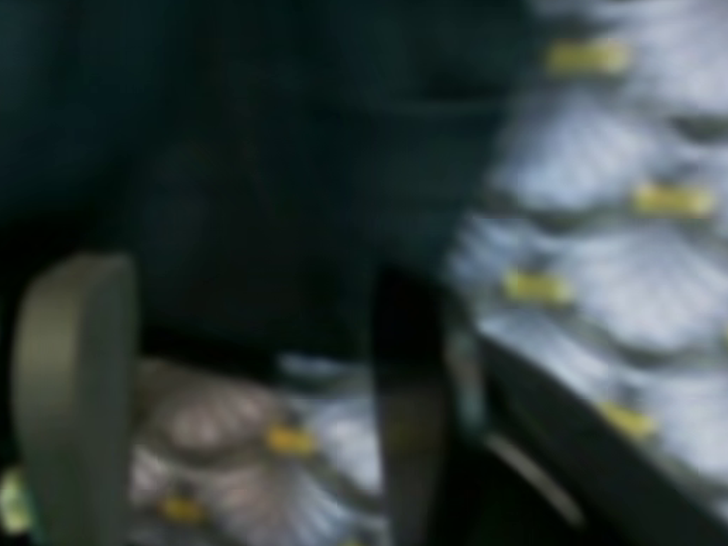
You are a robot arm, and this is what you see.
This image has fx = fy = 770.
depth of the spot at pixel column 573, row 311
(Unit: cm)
15.0
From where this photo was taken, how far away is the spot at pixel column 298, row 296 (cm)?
15.1
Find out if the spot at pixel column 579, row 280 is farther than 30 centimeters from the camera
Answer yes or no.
no
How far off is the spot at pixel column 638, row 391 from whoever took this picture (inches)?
5.9
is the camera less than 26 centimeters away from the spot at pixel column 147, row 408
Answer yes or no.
yes
